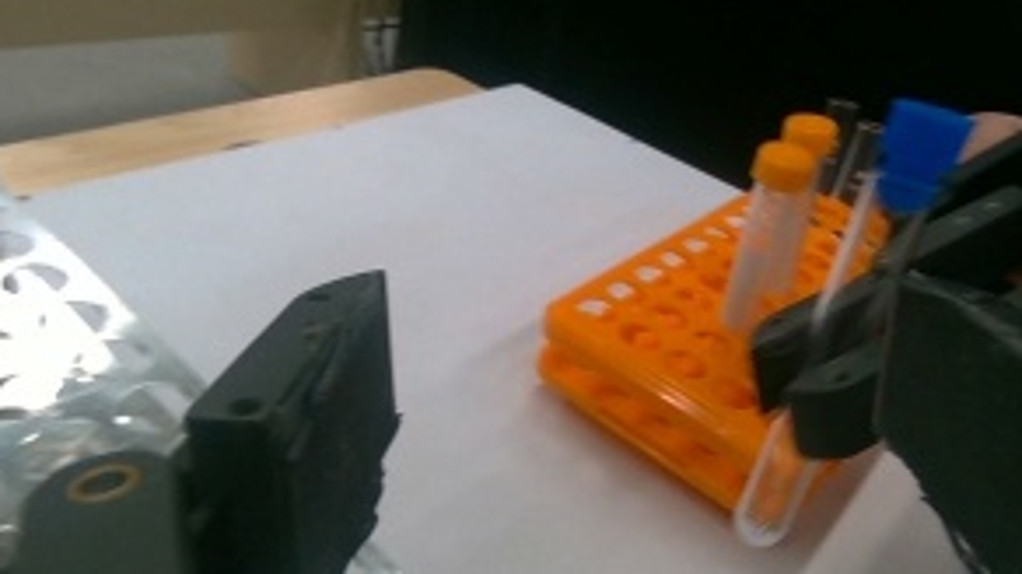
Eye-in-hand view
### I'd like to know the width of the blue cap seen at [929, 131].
0.5 in

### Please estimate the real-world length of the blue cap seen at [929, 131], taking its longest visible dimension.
0.9 in

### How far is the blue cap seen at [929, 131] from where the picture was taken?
5.9 in

